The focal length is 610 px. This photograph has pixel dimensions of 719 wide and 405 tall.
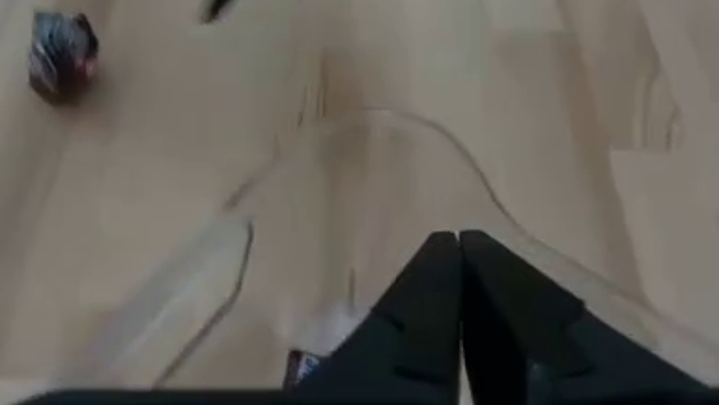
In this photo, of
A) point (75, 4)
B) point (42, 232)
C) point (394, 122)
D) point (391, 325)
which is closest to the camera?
point (391, 325)

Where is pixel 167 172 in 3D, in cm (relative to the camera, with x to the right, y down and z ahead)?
(-8.4, -1.4, 26.9)

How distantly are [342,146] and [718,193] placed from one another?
181mm

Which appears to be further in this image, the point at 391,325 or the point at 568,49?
the point at 568,49

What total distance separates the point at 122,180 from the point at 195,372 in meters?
0.09

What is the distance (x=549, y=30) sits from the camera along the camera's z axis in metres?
0.33

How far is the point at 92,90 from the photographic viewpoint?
28.7 centimetres

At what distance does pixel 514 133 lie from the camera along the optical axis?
0.29 meters

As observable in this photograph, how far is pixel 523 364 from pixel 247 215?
0.675 ft

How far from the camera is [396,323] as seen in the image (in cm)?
7.2

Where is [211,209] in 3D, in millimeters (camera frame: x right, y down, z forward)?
(-62, 3, 261)

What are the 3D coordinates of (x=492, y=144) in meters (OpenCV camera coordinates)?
(0.064, -0.028, 0.286)

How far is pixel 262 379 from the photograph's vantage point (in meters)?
0.23

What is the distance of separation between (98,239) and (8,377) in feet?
0.19

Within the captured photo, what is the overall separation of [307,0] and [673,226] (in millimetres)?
217

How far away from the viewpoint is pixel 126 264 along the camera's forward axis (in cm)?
24.8

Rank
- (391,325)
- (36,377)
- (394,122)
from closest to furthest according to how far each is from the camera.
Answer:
1. (391,325)
2. (36,377)
3. (394,122)

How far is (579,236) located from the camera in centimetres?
26.5

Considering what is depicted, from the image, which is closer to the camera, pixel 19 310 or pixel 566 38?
pixel 19 310

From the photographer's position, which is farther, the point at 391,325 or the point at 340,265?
the point at 340,265

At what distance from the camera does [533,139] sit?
289 mm

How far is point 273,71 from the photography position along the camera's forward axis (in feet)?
0.98

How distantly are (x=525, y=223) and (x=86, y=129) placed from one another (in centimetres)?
20.1
